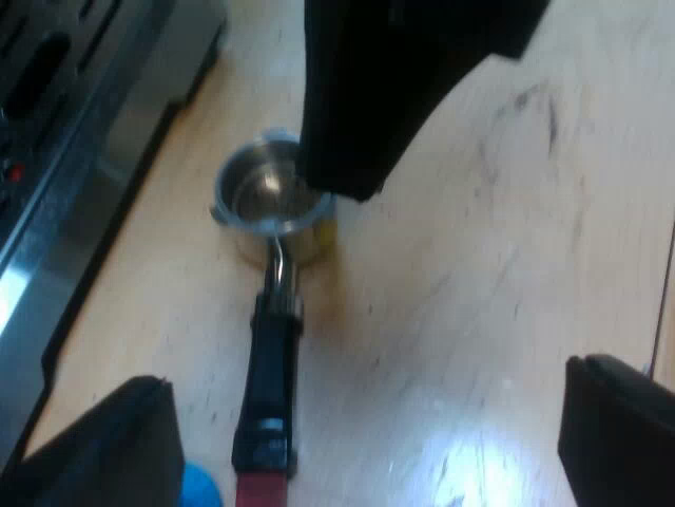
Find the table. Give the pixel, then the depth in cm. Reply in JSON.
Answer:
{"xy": [506, 232], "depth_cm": 33.5}

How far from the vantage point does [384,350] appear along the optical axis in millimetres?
316

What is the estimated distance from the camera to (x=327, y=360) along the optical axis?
0.316 meters

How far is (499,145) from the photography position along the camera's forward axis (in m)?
0.357

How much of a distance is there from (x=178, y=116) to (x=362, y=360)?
0.188 metres

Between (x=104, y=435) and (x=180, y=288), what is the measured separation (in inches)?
9.98

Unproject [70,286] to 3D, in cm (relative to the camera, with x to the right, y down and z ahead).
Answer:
(-13.5, 0.8, 31.5)

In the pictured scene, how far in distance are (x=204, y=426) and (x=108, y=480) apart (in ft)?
0.742

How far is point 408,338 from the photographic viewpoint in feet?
1.041

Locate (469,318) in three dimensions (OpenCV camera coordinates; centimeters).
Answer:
(6.2, 2.4, 31.9)

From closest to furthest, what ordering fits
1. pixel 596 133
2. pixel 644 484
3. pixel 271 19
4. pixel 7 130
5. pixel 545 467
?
pixel 644 484 → pixel 545 467 → pixel 7 130 → pixel 596 133 → pixel 271 19

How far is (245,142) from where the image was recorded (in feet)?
1.227

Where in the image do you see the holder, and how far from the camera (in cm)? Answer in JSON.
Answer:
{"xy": [269, 349], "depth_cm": 30.4}

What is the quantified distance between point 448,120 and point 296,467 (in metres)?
0.206

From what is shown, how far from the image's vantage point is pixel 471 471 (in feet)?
0.950

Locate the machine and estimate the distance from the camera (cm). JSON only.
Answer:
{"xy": [73, 127], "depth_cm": 31.7}

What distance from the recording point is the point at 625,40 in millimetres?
377

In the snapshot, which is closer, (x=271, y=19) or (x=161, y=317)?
(x=161, y=317)

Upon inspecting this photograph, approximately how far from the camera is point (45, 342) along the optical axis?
0.307 metres

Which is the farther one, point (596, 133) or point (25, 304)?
point (596, 133)
